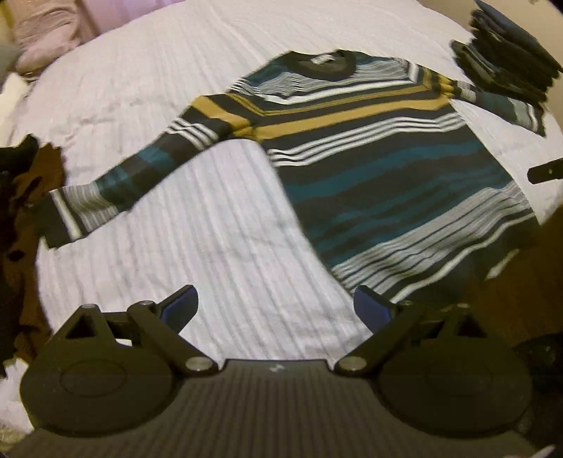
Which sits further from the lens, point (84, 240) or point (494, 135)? point (494, 135)
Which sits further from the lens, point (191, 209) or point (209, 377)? point (191, 209)
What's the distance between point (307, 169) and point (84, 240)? 38.5 centimetres
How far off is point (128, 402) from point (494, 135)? 68.1 centimetres
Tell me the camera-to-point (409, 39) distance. 55.9 centimetres
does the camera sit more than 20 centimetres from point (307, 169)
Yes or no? yes
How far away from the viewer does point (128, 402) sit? 4.2 centimetres
